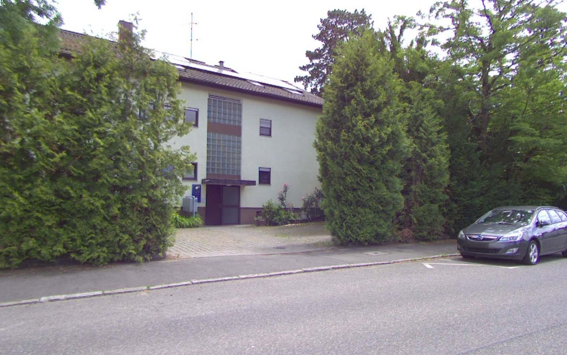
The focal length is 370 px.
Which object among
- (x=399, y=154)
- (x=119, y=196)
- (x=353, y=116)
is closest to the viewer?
(x=119, y=196)

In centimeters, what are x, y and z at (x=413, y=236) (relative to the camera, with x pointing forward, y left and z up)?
(1419, -491, -216)

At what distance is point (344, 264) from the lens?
900 centimetres

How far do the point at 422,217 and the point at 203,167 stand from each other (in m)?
11.1

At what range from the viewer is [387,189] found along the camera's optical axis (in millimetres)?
13070

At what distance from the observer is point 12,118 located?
22.7ft

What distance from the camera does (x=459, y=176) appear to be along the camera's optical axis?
15.4 metres

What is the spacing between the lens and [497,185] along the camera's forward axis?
54.4 ft

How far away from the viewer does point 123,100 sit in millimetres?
8623

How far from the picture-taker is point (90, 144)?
7.82 meters

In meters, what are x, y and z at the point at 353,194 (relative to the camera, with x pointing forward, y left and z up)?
(12.24, -2.28, -0.54)

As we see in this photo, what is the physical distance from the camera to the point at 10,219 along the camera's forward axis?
6.94 meters

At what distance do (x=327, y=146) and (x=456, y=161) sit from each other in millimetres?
6578

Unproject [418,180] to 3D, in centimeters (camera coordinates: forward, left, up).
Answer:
(1438, -509, -13)

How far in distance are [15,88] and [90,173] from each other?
217 centimetres

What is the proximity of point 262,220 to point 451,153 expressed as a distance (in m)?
9.57

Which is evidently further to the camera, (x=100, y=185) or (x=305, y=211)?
(x=305, y=211)

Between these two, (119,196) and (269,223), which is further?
(269,223)

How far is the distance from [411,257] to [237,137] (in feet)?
43.3

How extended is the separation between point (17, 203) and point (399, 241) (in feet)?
37.8

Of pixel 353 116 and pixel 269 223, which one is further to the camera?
pixel 269 223

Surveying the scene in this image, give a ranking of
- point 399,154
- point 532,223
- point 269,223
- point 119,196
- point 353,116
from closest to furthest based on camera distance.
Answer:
point 119,196, point 532,223, point 353,116, point 399,154, point 269,223

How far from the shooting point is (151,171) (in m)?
8.76
